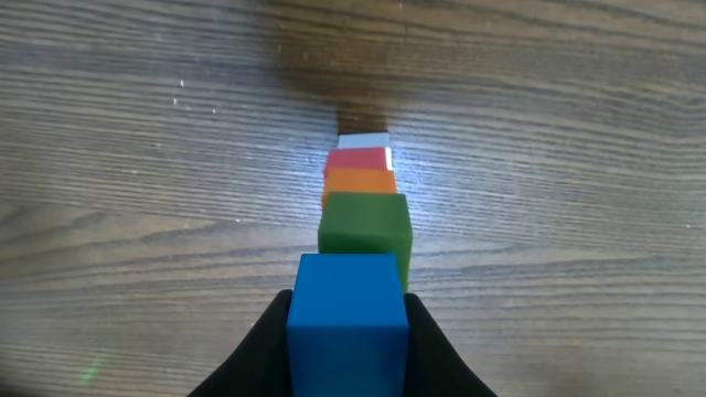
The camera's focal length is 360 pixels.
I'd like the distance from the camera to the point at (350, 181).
5.2 inches
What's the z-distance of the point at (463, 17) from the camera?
6.6 inches
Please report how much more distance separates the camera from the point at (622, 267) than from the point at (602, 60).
1.9 inches
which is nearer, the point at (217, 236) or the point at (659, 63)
the point at (659, 63)
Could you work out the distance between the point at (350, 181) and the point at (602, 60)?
5.6 inches
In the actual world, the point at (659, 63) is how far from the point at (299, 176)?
7.4 inches
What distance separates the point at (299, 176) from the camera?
8.0 inches
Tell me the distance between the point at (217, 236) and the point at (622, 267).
9.9 inches
